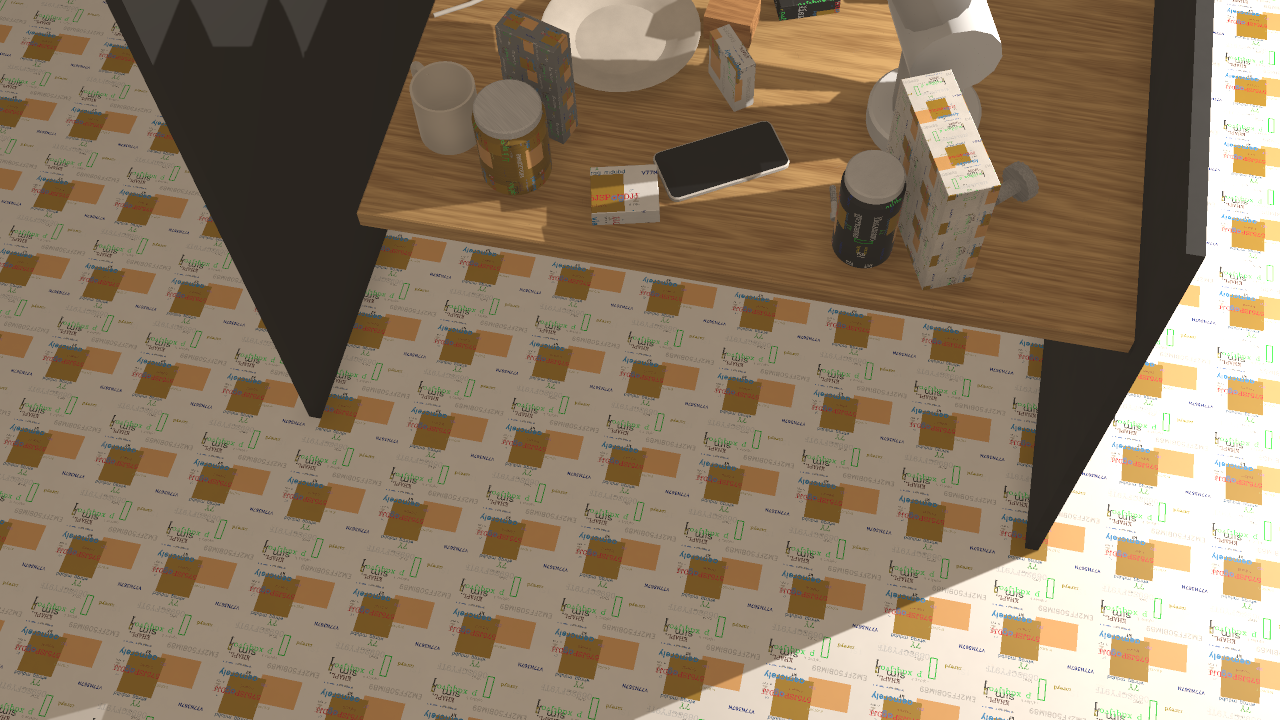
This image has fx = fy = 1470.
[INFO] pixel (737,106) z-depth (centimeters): 187
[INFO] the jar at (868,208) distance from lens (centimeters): 165
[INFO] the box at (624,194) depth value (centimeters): 179
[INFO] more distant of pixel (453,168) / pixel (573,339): pixel (573,339)
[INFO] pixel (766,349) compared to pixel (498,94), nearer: pixel (498,94)
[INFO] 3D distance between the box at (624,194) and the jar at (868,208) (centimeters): 31
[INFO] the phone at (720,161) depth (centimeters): 183
